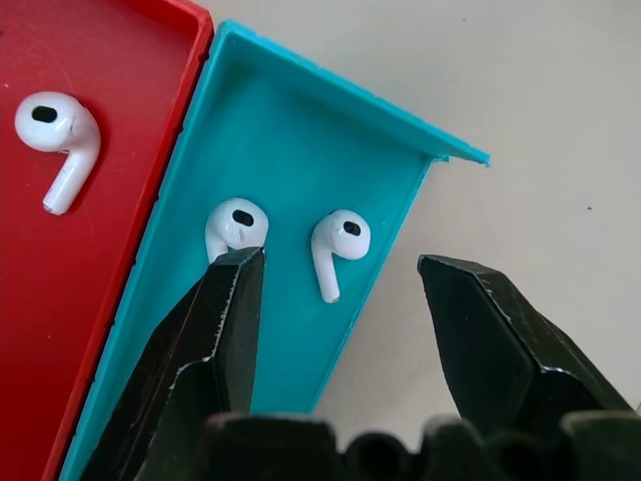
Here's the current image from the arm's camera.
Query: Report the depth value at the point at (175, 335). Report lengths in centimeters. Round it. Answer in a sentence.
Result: From the viewpoint of this photo, the point at (175, 335) is 6 cm away.
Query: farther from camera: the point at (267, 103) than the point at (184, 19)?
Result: yep
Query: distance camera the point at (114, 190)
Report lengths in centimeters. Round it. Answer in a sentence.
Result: The depth of the point at (114, 190) is 11 cm.
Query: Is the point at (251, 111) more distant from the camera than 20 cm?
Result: nope
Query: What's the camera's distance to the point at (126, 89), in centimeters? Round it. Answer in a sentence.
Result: The distance between the camera and the point at (126, 89) comes out to 11 cm.
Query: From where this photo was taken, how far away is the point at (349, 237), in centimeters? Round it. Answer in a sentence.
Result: The point at (349, 237) is at a depth of 13 cm.
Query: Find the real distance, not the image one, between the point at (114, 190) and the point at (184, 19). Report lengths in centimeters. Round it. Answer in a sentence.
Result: distance from the point at (114, 190) to the point at (184, 19) is roughly 5 cm
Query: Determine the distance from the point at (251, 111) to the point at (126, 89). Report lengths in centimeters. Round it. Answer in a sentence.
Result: The 3D distance between the point at (251, 111) and the point at (126, 89) comes to 3 cm.
